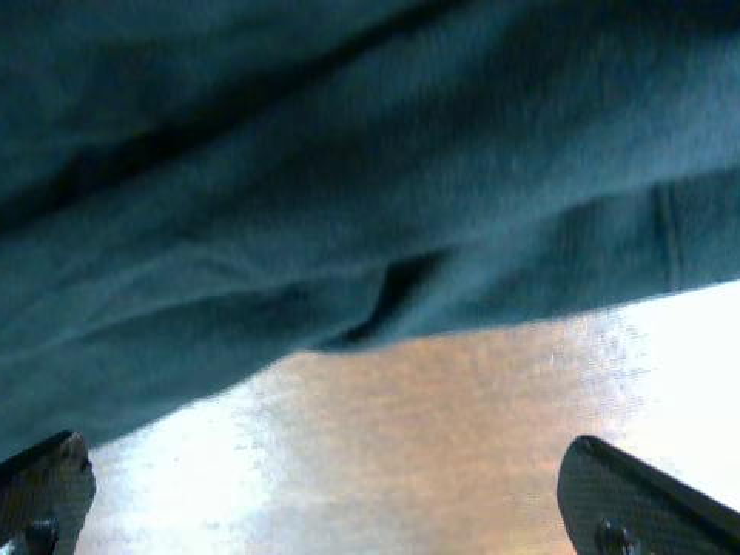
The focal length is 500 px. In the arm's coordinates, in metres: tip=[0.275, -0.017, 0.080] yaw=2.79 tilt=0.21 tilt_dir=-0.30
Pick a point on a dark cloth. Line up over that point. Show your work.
Dark cloth: at (173, 191)
Where the gripper would land: (378, 276)
Offset right in the image ≈ -0.068 m
Offset up in the image ≈ 0.026 m
Image right, in the arm's axes = (cos(yaw), sin(yaw)) = (cos(2.79), sin(2.79)) = (-0.939, 0.344)
Image up, in the arm's axes = (-sin(yaw), cos(yaw)) = (-0.344, -0.939)
Move = offset right · image right + offset up · image up = -0.068 · (-0.939, 0.344) + 0.026 · (-0.344, -0.939) = (0.055, -0.048) m
Target = tip + move = (0.275, -0.017) + (0.055, -0.048) = (0.330, -0.065) m
Length of the move = √(0.055² + (-0.048)²) = 0.073 m
Lined up before moving (within 0.02 m)? 0.073 ≥ 0.02, so no
